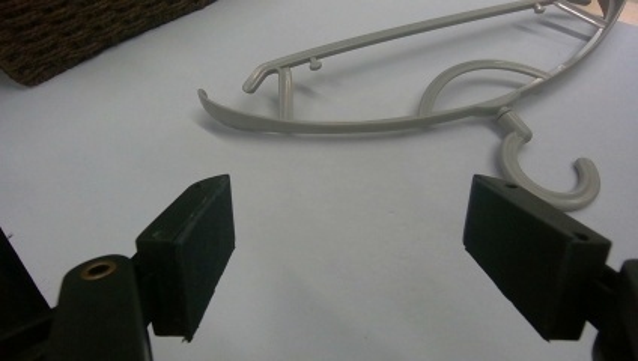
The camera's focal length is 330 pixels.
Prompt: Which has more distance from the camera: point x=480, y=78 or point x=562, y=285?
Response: point x=480, y=78

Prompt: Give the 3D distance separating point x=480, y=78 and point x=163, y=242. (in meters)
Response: 0.29

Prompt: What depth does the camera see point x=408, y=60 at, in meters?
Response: 0.30

